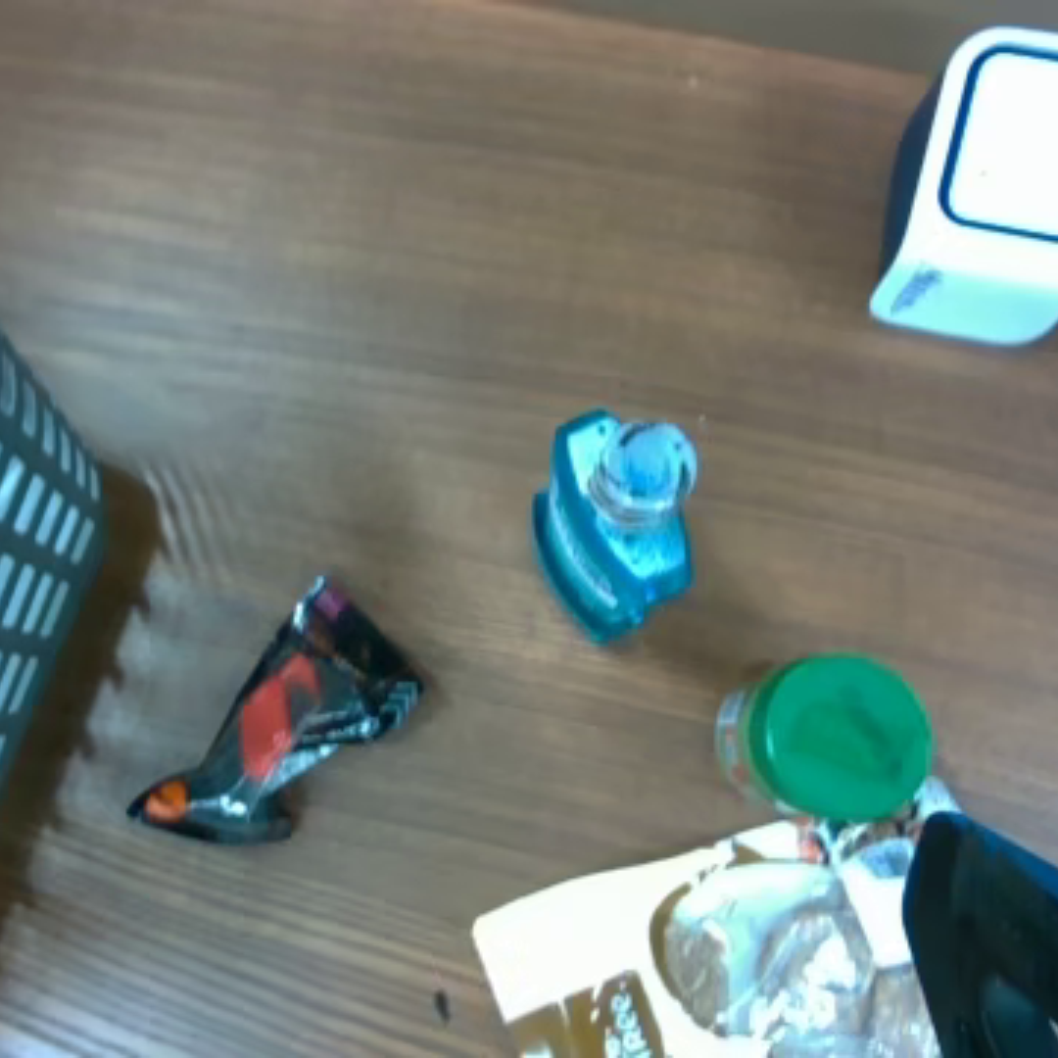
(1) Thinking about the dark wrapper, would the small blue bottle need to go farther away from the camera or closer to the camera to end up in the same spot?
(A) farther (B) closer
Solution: (A) farther
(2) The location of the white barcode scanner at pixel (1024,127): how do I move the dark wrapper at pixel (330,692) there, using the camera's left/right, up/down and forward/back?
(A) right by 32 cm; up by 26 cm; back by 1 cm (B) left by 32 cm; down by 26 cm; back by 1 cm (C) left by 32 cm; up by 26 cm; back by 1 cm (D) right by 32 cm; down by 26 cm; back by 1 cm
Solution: (A) right by 32 cm; up by 26 cm; back by 1 cm
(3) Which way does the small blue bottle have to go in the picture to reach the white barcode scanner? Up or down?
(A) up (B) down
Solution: (A) up
